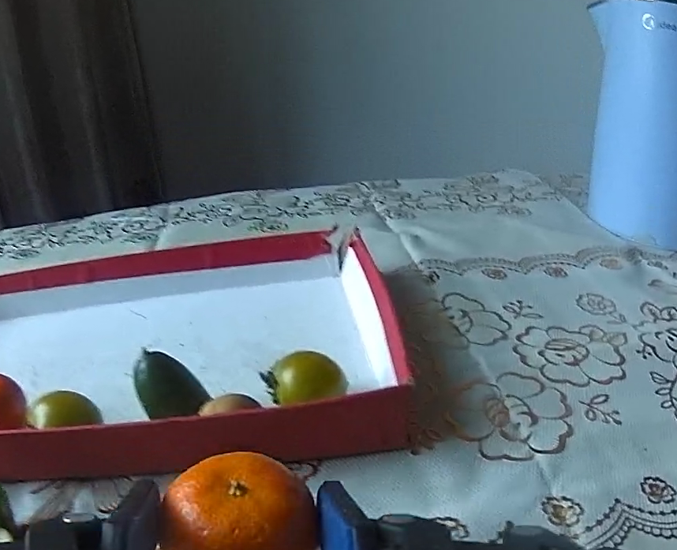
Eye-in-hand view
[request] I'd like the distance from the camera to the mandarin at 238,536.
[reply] 0.12 m.
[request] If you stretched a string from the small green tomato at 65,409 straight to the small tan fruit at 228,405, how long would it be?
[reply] 0.07 m.
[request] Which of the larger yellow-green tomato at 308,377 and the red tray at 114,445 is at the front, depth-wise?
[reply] The red tray.
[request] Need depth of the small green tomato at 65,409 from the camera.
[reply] 0.24 m.
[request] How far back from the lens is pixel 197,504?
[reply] 0.12 m.
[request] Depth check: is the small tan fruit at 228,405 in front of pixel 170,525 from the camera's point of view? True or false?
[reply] False.
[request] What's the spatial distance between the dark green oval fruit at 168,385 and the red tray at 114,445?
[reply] 0.04 m.
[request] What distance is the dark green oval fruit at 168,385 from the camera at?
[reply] 0.25 m.
